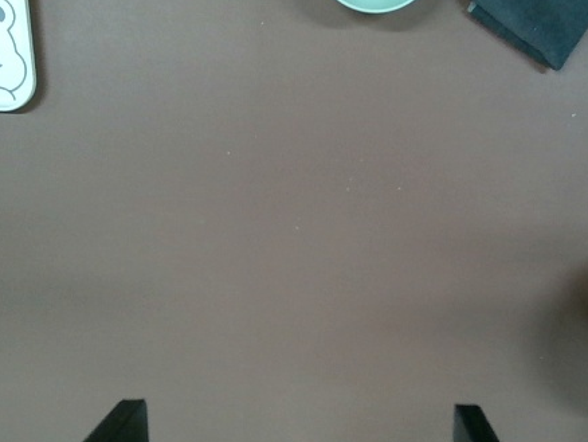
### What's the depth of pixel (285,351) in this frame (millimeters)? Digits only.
598

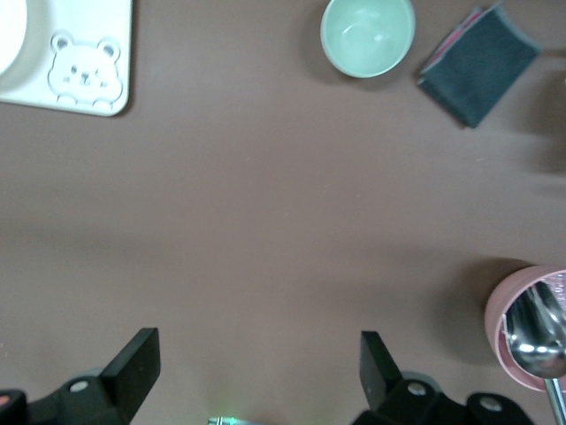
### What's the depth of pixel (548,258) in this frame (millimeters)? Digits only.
558

